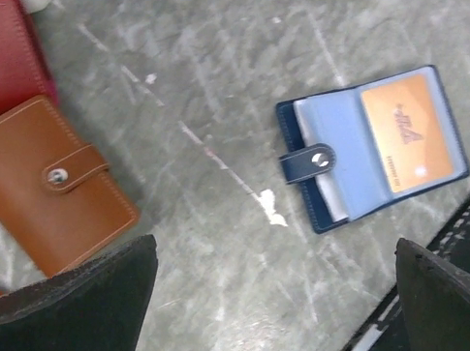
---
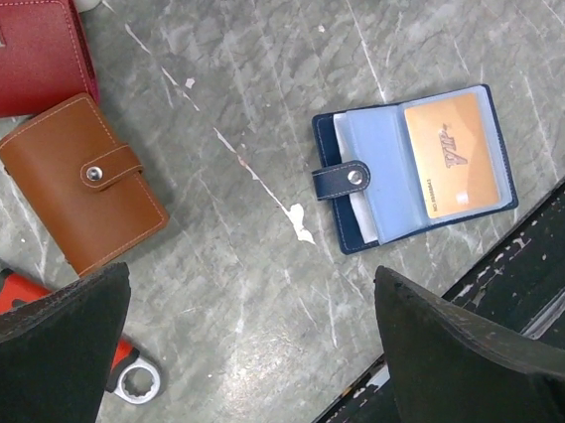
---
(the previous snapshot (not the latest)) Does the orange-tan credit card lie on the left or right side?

right

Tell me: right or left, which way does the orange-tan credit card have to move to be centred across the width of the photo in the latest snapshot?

left

